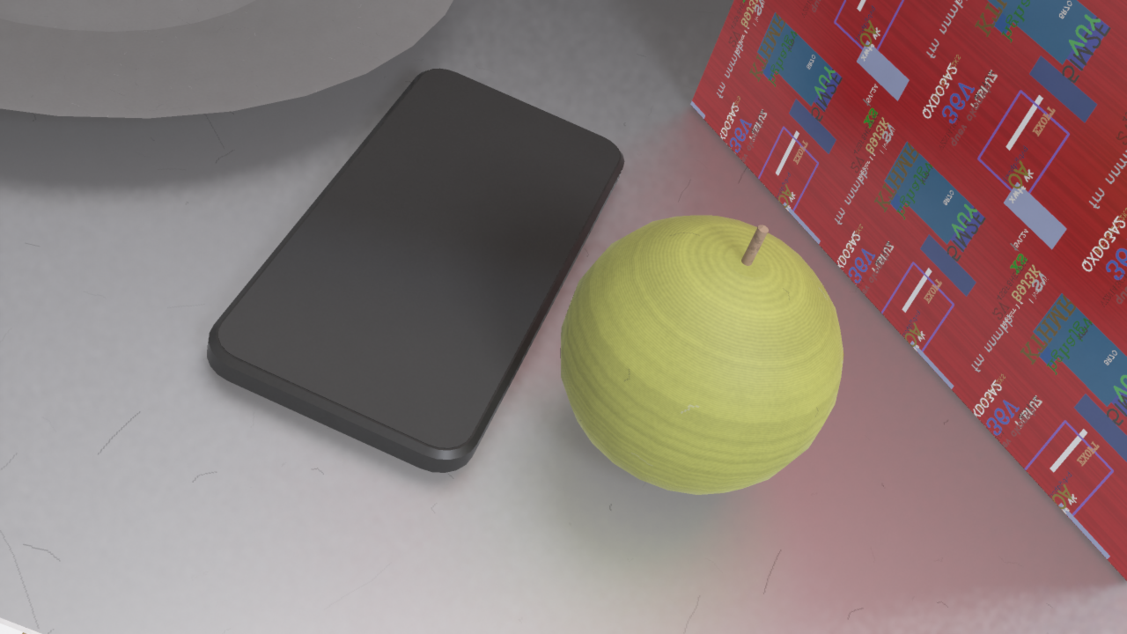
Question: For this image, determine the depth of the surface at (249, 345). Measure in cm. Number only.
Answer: 31.5

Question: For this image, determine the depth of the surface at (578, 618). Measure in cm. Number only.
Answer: 29.7

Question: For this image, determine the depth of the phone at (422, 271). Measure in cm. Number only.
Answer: 34.8

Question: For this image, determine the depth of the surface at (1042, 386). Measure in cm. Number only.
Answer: 35.8

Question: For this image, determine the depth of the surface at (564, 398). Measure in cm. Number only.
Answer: 34.2

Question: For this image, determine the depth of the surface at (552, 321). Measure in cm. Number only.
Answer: 36.0

